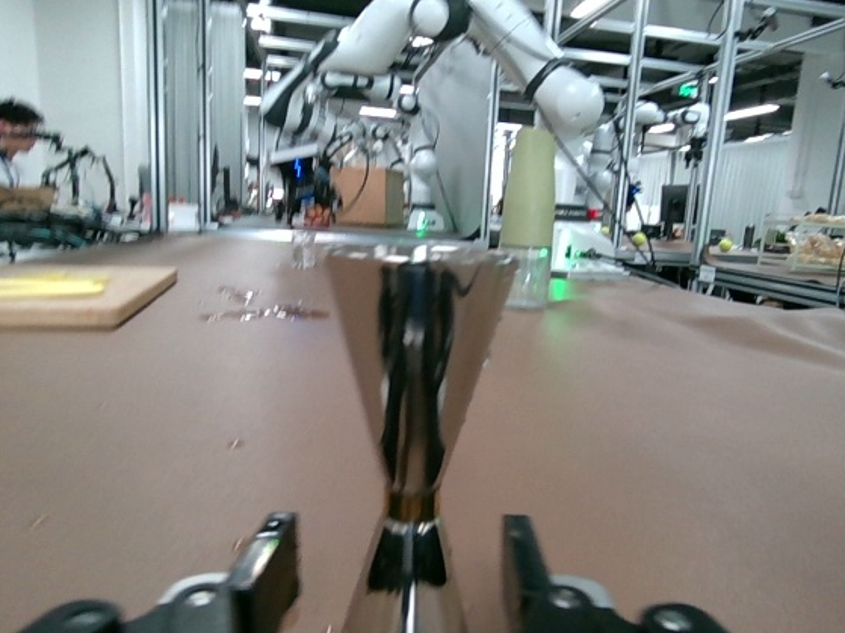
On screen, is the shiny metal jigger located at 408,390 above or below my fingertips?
above
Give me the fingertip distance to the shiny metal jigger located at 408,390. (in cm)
6.3
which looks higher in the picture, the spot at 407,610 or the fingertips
the fingertips
